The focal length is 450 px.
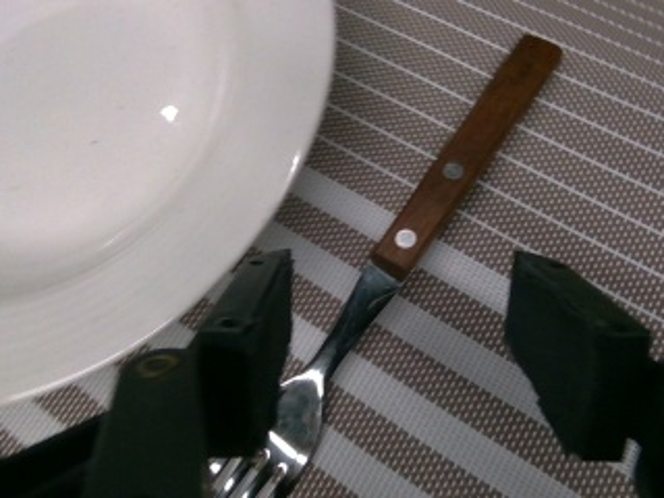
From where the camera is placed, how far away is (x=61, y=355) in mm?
121

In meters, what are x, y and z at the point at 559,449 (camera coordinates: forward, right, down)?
(0.129, 0.067, 0.059)

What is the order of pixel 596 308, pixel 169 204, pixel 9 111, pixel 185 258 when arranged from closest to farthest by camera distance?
1. pixel 596 308
2. pixel 185 258
3. pixel 169 204
4. pixel 9 111

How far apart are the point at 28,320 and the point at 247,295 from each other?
86 millimetres

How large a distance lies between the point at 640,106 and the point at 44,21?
0.763 feet

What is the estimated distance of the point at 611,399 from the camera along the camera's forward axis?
0.068 m

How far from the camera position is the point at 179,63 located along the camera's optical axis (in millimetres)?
172

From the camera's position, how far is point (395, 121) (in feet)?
0.538

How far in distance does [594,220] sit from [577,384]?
92mm

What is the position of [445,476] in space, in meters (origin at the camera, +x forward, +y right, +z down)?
(0.131, 0.034, 0.067)

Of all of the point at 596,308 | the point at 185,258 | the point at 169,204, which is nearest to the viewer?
the point at 596,308

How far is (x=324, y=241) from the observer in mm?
155

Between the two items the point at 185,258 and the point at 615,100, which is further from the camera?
the point at 615,100

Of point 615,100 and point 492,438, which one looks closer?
point 492,438

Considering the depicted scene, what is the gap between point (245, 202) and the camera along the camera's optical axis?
126 millimetres

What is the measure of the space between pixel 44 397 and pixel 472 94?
18.1 cm

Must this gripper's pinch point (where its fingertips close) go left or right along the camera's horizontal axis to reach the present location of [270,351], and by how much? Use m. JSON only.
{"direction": "left", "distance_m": 0.026}

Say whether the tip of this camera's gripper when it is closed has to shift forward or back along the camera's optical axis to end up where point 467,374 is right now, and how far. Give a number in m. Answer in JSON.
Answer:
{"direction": "forward", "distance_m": 0.026}

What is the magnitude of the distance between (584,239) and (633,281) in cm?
2.0

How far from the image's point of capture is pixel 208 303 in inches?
5.81

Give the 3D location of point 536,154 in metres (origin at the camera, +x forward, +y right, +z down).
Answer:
(0.154, 0.072, -0.033)

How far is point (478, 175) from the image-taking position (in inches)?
5.71

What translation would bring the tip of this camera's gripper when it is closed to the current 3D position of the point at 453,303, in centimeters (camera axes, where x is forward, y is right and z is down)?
(3.2, 2.4, 1.1)

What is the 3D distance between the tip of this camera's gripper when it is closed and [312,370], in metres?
0.049

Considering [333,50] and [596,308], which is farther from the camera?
[333,50]

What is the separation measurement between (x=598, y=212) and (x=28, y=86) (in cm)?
21.6

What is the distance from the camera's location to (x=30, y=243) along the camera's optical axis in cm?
16.0
